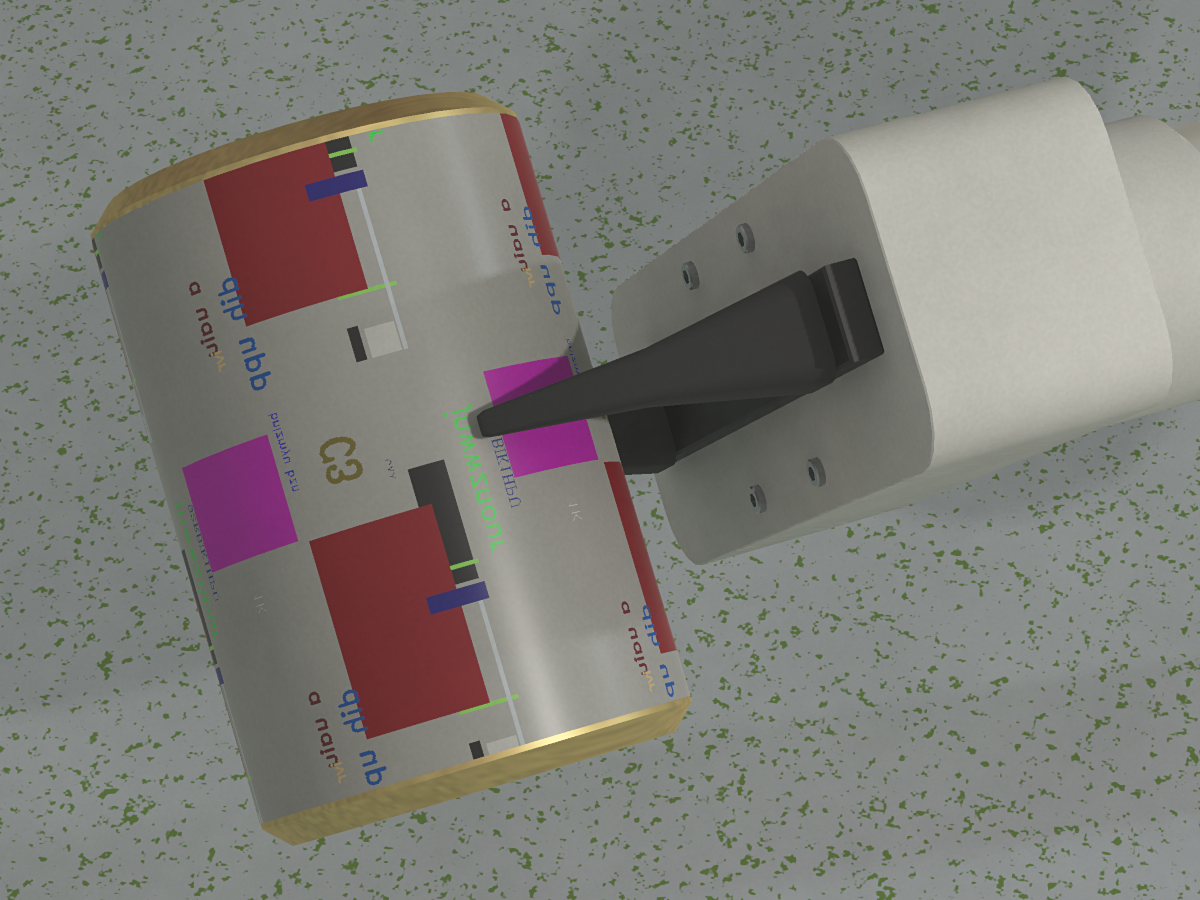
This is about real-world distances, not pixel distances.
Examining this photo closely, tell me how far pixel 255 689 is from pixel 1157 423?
0.443 meters

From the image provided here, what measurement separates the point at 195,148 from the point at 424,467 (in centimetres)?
51.4

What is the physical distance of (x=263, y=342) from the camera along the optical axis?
629mm

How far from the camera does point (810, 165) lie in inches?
24.80

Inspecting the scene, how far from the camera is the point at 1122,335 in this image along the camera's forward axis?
618mm

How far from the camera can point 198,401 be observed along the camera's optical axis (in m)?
0.636

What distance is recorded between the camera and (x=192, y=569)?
650mm

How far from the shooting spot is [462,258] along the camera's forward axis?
0.635 m

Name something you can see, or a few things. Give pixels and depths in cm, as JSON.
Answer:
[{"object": "can", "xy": [373, 468], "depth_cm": 62.6}]

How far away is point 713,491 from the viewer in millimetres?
720

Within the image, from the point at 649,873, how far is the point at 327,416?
1.105 ft

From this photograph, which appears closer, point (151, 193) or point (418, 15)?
point (151, 193)

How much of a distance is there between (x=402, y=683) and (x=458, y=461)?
0.118 ft

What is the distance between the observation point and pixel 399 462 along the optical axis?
0.626 metres

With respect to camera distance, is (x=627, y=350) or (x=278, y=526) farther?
(x=627, y=350)

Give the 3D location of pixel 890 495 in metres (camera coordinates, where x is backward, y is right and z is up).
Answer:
(-0.673, 0.049, -0.008)

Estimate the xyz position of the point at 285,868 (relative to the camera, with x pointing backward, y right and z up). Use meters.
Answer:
(-0.949, -0.075, -0.100)

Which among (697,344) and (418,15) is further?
(418,15)
